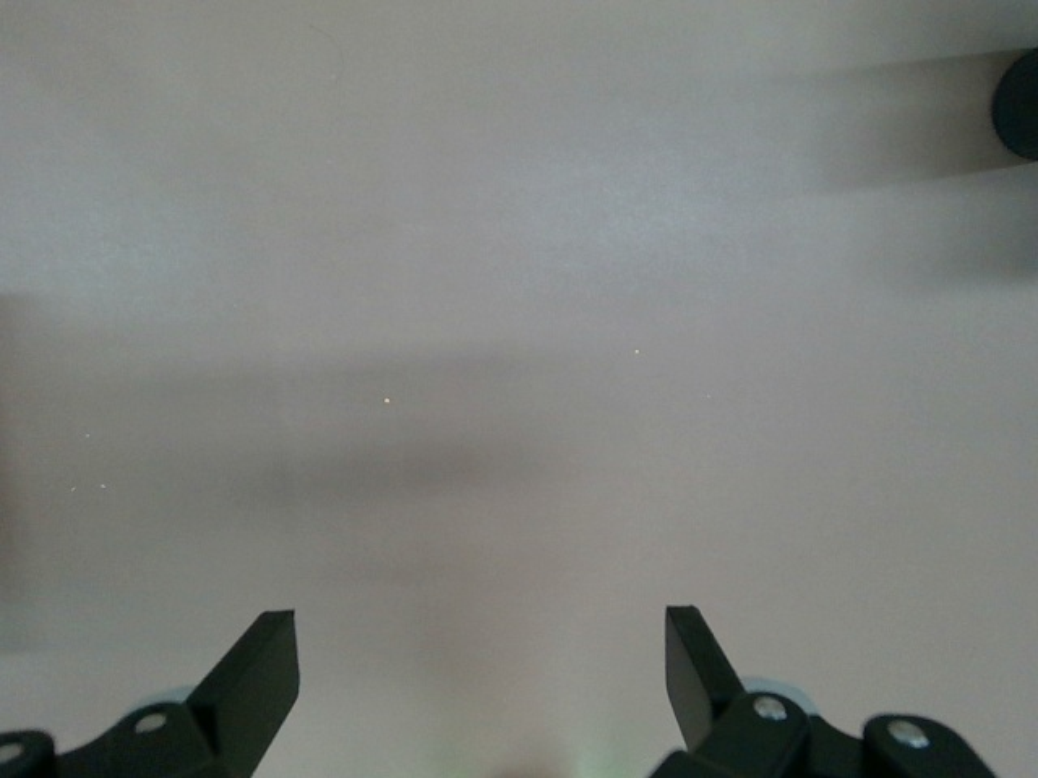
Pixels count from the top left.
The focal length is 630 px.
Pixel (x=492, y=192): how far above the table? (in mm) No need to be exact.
0 millimetres
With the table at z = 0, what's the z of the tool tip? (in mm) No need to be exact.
448 millimetres
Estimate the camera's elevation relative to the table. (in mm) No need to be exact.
597 millimetres
